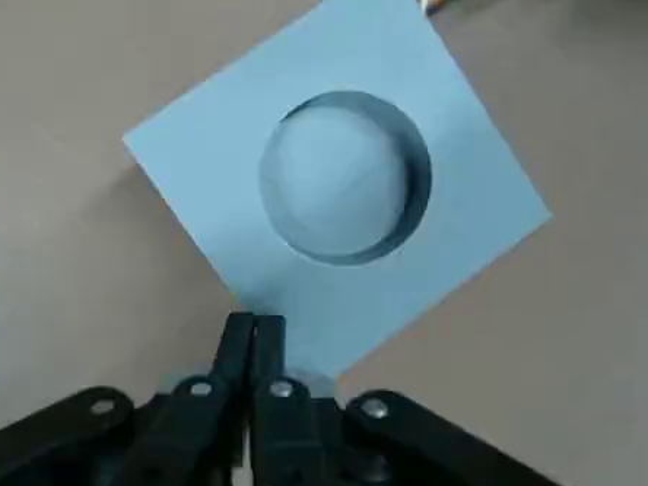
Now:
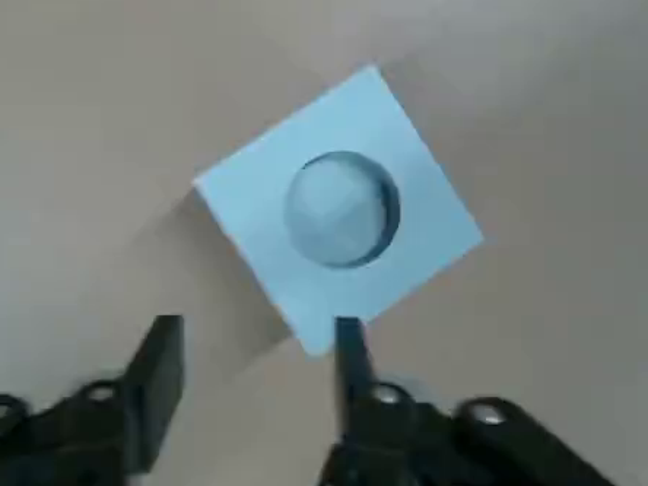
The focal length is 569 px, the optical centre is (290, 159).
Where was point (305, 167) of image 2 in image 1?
[292, 115]
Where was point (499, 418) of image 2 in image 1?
on the gripper
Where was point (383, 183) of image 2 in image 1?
[404, 140]
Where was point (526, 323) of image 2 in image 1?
[575, 322]
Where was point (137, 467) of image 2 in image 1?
on the gripper
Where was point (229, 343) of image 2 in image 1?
[194, 358]
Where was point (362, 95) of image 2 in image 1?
[375, 7]
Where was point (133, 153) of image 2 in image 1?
[58, 108]
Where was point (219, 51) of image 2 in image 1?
out of view
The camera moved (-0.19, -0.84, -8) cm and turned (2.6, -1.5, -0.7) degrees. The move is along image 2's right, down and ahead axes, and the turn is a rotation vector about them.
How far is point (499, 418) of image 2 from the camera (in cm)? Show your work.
Same point in image 1: it moves with the camera, so can't triangulate
Depth by eye ≈ 9.8 cm
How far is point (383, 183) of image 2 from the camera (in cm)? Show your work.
Same point in image 1: (404, 140)
Lens distortion: small
Without the rotation = (404, 140) rotated by (-2.6, 1.5, 0.7) degrees = (420, 167)
Disparity in x = 420 − 383 = 37 px
Pixels from centre = 420 − 290 = 130 px
Depth = (focal length × move right − pixels from centre × move ahead) / disparity = (569 × (-0.19) − 130 × (-8)) / 37 = (-108.11 − (-1040)) / 37 = 931.89 / 37 = 25.2 cm
